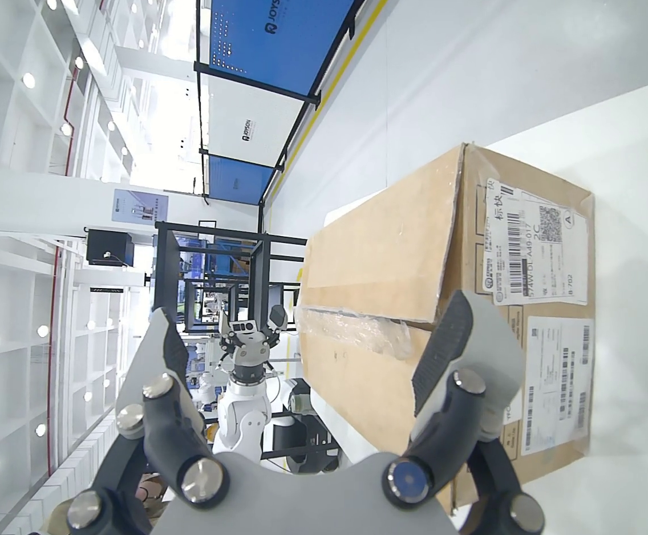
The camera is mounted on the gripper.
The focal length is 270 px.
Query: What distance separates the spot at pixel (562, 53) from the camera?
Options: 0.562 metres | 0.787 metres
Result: 0.787 metres
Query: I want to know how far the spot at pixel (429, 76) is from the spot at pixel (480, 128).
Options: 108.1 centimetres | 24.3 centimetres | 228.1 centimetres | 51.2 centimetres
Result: 51.2 centimetres
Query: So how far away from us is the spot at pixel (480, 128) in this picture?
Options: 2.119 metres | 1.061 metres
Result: 1.061 metres
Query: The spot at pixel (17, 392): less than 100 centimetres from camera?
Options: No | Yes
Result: No
